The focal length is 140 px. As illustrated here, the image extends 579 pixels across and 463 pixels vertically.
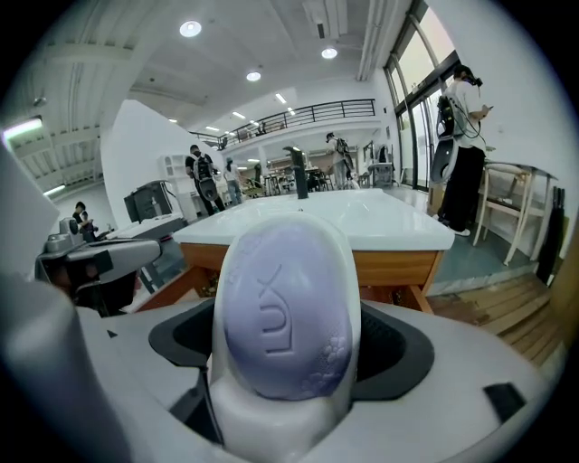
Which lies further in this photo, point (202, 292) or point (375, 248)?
point (202, 292)

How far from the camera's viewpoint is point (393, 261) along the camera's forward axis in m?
0.171

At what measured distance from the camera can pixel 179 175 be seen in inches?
117.15

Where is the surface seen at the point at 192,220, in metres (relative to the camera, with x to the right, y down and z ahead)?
(-2.469, -0.347, 3.138)

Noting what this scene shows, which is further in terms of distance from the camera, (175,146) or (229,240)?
(175,146)

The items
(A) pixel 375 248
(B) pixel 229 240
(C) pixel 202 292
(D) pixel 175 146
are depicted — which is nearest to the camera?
(A) pixel 375 248

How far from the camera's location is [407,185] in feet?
10.853

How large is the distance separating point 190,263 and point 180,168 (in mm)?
4180

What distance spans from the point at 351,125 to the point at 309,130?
1.663 m

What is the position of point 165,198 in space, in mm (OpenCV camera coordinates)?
(-2156, -620, 1902)

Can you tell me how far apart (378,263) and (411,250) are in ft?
0.170

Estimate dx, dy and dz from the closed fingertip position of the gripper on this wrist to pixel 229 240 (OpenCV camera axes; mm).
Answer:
(-104, -39, 144)

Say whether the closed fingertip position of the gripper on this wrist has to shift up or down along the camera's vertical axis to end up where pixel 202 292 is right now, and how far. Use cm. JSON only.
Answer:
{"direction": "down", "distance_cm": 12.5}

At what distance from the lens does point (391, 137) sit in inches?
128.26

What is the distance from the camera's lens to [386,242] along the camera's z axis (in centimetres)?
16.3

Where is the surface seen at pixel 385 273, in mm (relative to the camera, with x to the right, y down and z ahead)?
(155, 63, 182)

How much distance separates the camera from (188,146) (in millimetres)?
3164

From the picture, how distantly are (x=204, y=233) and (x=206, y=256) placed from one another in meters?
0.059

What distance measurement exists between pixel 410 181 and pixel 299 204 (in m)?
4.932

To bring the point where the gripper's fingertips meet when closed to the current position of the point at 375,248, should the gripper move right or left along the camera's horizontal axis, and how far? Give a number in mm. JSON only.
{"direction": "right", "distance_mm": 131}

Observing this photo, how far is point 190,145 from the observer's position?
3214 millimetres

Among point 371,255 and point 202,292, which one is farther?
point 202,292

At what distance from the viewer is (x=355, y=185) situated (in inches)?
84.89

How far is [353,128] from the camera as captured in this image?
13.846ft

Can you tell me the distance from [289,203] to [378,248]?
0.328m

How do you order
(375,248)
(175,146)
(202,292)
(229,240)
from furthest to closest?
(175,146)
(202,292)
(229,240)
(375,248)

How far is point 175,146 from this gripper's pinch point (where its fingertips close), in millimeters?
4752
